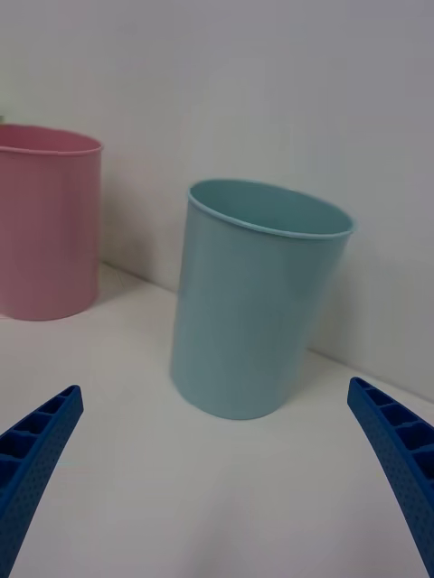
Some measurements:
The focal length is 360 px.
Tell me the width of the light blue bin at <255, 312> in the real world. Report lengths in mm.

140 millimeters.

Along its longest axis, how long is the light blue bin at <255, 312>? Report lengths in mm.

264 millimeters.

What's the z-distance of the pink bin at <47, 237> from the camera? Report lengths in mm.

423 millimeters.

